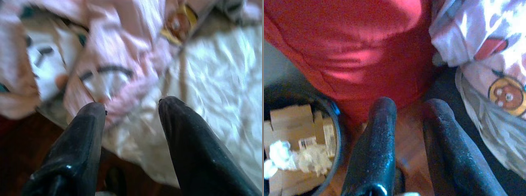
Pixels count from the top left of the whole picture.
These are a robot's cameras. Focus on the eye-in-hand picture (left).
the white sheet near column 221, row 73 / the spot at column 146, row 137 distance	17cm.
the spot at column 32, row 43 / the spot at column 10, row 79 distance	7cm.
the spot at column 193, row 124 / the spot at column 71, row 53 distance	21cm.
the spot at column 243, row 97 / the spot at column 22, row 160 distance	101cm.
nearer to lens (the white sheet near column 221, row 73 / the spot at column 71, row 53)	The spot at column 71, row 53.
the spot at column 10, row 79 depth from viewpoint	26cm.
